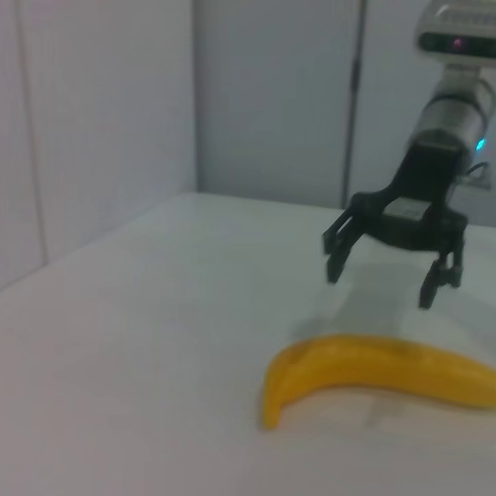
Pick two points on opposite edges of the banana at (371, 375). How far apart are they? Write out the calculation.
Real size ≈ 17.3 cm
Opposite edges: (264, 385), (484, 365)
Size in pixels = sqrt((484 - 264)^2 + (385 - 365)^2) = 221 px
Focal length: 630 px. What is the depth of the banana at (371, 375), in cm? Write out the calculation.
Depth = focal length * real size / size in pixels = 630 * 17.3 / 221 = 49.3 cm
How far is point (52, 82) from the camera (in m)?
0.705
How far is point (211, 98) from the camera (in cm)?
104.3
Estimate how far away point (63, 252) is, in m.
0.760
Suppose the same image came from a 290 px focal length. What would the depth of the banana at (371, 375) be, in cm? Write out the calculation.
Depth = focal length * real size / size in pixels = 290 * 17.3 / 221 = 22.7 cm
